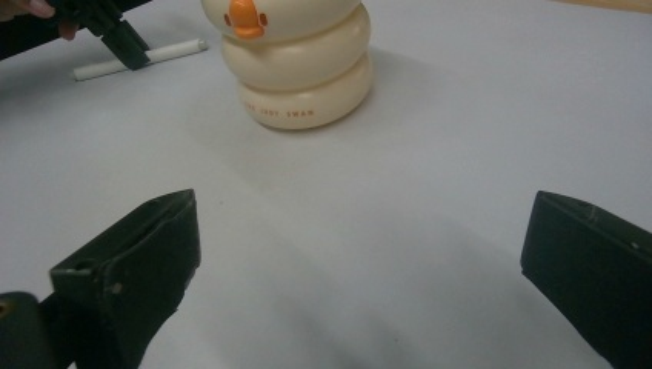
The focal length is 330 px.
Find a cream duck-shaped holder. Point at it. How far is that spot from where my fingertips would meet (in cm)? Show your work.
Where the fingertips would meet: at (351, 210), depth: about 11.2 cm
Cream duck-shaped holder: at (296, 42), depth: about 18.9 cm
Forward = object depth - fingertip depth = 18.9 - 11.2 = 7.7 cm
Right of the fingertips: about -2.5 cm
Down from the fingertips: about -8.9 cm
Distance = sqrt(forward^2 + right^2 + down^2) = sqrt(7.7^2 + (-2.5)^2 + (-8.9)^2) = 12.0 cm
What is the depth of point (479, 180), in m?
0.188
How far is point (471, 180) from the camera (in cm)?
18.8
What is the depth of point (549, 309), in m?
0.138
